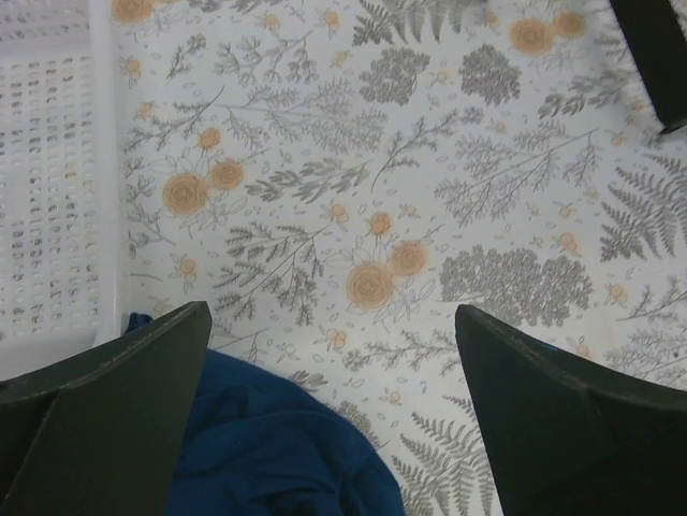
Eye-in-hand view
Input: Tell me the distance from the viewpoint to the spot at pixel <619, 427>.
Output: The spot at pixel <619, 427> has a depth from the camera of 64 millimeters.
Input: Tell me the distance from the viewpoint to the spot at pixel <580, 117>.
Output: The spot at pixel <580, 117> has a depth from the camera of 387 millimeters.
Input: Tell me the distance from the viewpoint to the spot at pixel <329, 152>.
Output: The spot at pixel <329, 152> has a depth from the camera of 380 millimeters.
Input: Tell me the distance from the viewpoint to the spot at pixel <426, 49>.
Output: The spot at pixel <426, 49> has a depth from the camera of 399 millimeters.
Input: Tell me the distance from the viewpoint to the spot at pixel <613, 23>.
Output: The spot at pixel <613, 23> has a depth from the camera of 404 millimeters.
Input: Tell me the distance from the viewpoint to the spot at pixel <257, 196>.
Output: The spot at pixel <257, 196> has a depth from the camera of 373 millimeters.
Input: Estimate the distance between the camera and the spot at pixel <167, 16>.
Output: The range from the camera to the spot at pixel <167, 16> is 405 millimeters.
